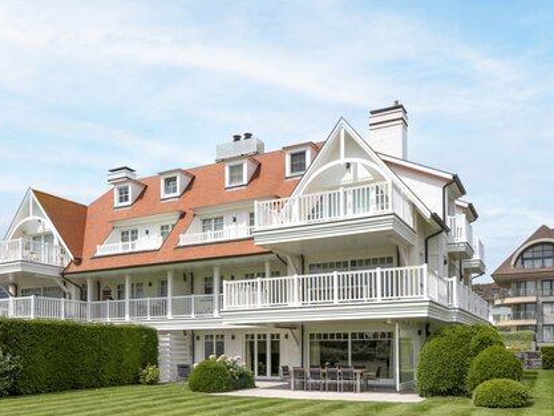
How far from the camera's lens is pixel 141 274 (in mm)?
33003

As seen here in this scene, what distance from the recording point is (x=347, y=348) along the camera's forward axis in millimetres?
25196

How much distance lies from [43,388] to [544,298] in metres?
61.5

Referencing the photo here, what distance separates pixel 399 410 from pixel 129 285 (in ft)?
61.1

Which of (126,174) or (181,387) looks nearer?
(181,387)

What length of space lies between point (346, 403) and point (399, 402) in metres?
1.50

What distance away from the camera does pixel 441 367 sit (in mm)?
19755

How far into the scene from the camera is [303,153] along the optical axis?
2954cm

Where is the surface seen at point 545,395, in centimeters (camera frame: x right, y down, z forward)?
(841, 587, 2052)

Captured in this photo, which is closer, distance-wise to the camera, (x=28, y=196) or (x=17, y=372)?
(x=17, y=372)

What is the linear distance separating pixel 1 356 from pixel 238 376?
26.2 feet

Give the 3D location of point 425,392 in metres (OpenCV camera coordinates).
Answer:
(4.52, 5.61, 19.93)

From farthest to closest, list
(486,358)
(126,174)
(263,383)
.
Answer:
1. (126,174)
2. (263,383)
3. (486,358)

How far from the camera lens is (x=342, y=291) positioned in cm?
2203

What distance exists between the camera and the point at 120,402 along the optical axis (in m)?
19.6

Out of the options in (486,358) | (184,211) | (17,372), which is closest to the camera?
(486,358)

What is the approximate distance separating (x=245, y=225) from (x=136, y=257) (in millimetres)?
6180

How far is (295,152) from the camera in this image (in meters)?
29.7

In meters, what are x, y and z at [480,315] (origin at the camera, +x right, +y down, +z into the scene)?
(8.99, 4.76, 29.06)

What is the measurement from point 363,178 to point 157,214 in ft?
39.4

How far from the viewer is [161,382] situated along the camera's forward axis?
29037mm

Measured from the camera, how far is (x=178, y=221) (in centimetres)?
3215
